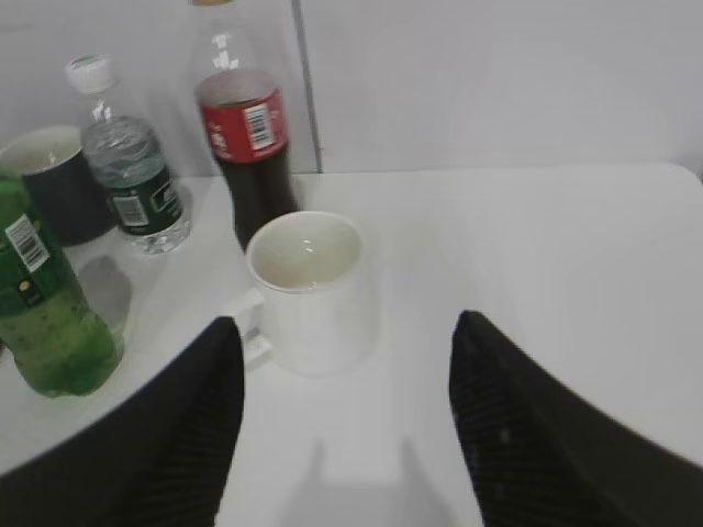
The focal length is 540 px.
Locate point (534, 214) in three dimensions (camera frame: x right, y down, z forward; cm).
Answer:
(15.7, -2.5, 47.1)

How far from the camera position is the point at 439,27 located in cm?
43.3

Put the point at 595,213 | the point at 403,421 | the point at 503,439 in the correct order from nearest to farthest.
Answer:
1. the point at 503,439
2. the point at 403,421
3. the point at 595,213

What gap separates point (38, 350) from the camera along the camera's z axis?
0.321m

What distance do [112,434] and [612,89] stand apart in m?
0.495

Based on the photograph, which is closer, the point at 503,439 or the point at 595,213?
the point at 503,439

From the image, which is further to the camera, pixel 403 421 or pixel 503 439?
pixel 403 421

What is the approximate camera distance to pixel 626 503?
0.061 m

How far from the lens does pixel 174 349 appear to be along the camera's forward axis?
1.230ft

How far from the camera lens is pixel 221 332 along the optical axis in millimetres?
108

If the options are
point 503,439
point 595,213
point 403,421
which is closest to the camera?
point 503,439

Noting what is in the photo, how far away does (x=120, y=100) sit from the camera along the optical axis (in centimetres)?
39.1

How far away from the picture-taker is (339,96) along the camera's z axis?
474 mm

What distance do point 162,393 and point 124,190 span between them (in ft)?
1.162

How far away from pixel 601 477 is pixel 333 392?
0.958 ft

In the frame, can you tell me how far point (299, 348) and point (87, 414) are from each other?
0.461 ft

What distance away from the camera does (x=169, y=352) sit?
37.3cm

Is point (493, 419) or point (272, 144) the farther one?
point (272, 144)

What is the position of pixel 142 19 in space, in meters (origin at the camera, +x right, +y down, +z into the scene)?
(-0.170, -0.180, 0.437)

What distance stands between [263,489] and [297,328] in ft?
0.294

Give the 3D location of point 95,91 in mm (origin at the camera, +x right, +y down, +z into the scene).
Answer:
(-177, -104, 371)

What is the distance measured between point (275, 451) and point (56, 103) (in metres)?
0.377

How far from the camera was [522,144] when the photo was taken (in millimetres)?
505
